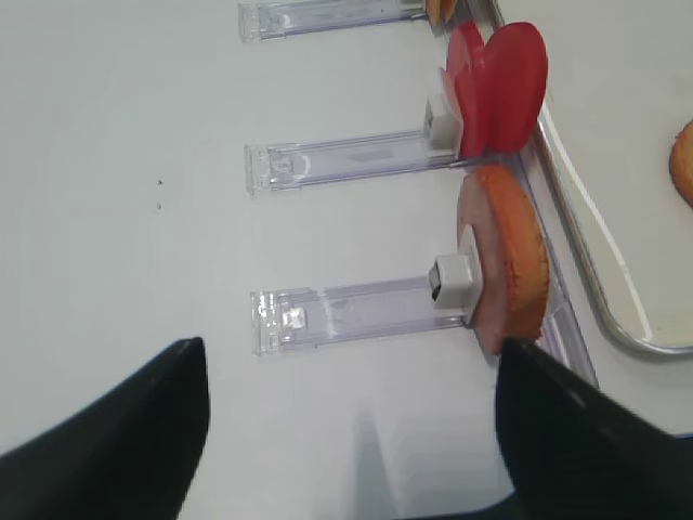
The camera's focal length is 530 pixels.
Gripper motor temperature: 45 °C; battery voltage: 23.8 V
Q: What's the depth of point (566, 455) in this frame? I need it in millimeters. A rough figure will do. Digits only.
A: 87
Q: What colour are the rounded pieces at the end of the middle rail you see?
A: Bright red
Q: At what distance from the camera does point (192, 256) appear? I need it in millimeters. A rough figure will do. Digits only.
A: 345
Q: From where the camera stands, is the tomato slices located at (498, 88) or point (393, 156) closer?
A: tomato slices located at (498, 88)
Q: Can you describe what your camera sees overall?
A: I see a pale surface with clear plastic rails on it, each ending in a small white block next to a food-like piece. To the right is part of a light tray with a metallic rim and a round brown item at the edge of view. Two dark gripper fingers show at the bottom.
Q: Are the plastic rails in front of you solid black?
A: No, they're clear.
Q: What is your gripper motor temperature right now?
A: My gripper motor temperature is 45 °C.
